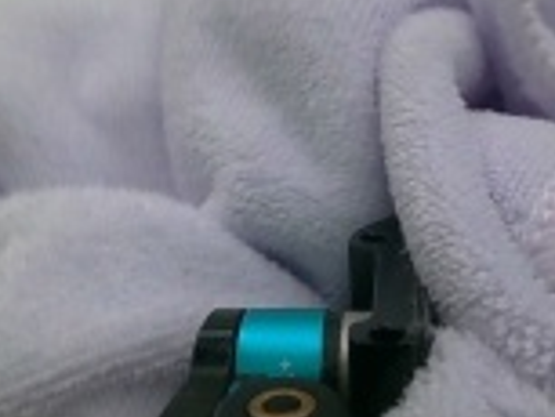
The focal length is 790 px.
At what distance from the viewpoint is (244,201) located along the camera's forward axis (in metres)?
0.121

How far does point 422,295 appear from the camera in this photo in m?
0.091

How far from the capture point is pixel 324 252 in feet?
0.396

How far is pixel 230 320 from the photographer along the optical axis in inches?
3.55

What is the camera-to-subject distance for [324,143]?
4.87 inches

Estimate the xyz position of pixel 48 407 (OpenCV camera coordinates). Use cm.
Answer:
(-2.6, 2.4, 9.7)

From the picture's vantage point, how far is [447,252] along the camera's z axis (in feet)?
0.298

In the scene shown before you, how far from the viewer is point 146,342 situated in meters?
0.099

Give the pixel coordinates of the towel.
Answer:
(175, 139)

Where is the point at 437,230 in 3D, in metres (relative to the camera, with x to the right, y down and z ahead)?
(0.019, 0.003, 0.093)

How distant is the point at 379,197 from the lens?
0.119 m
